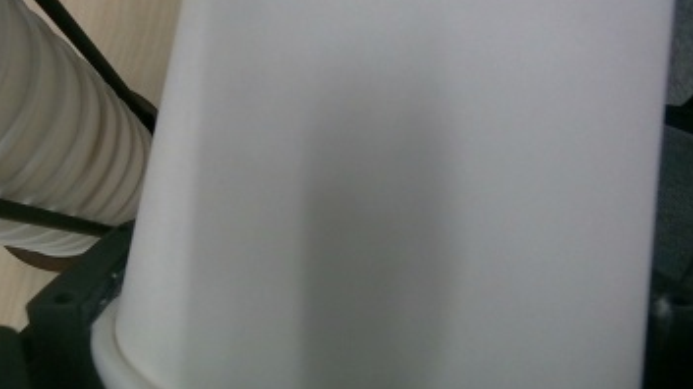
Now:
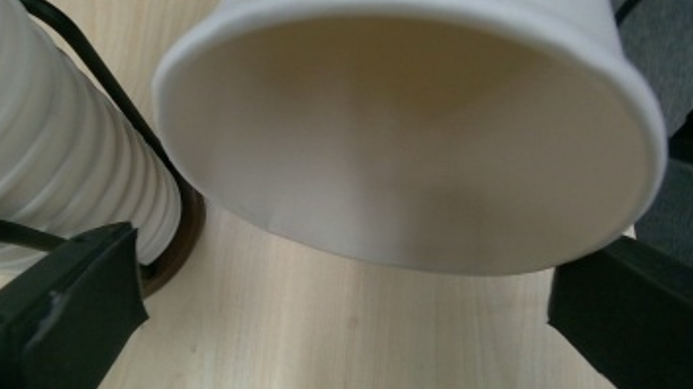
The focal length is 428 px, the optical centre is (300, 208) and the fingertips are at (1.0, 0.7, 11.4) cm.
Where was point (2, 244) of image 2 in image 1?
out of view
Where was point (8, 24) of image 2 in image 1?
out of view
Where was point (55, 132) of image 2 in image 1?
[1, 87]
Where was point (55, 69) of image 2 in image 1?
[0, 13]
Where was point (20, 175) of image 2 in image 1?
out of view
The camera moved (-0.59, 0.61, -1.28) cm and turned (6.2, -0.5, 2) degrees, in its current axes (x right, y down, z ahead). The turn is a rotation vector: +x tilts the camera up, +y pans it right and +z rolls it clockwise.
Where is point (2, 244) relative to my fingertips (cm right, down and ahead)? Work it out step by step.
In image 1: out of view, so can't triangulate
Depth by eye ≈ 14.3 cm
Right of the camera = (x − centre x) × depth ÷ focal length = (2 − 300) × 14.3 ÷ 428 = -10.0 cm
Down from the camera = (y − centre y) × depth ÷ focal length = (244 − 208) × 14.3 ÷ 428 = 1.2 cm
Offset = (right, down, depth) − fingertips = (-10.0, 1.2, 14.3) − (1.0, 0.7, 11.4) = (-11.0, 0.5, 2.9) cm
Would the fingertips close on that exact spot? no
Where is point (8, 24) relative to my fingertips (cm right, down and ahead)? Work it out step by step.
In image 1: out of view, so can't triangulate
Depth by eye ≈ 11.8 cm
Right of the camera ≈ -8.2 cm
Down from the camera ≈ -5.1 cm
Offset = (right, down, depth) − fingertips = (-8.2, -5.1, 11.8) − (1.0, 0.7, 11.4) = (-9.2, -5.8, 0.4) cm
Would the fingertips close on that exact spot? no
